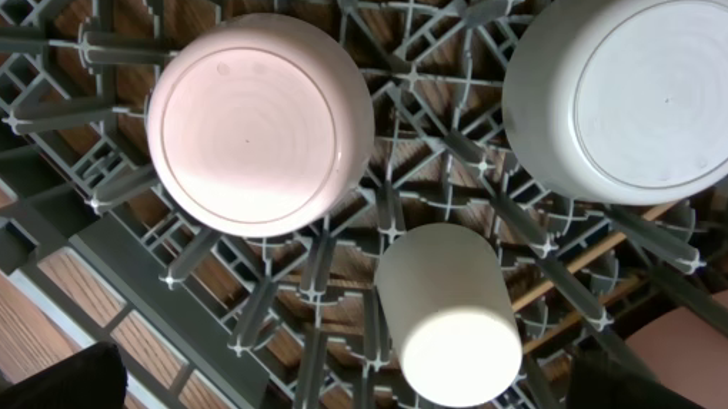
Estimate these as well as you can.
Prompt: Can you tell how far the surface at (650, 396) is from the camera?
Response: 2.9 inches

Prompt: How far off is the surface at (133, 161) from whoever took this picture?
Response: 11.5 inches

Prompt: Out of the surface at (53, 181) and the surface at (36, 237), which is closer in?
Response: The surface at (36, 237)

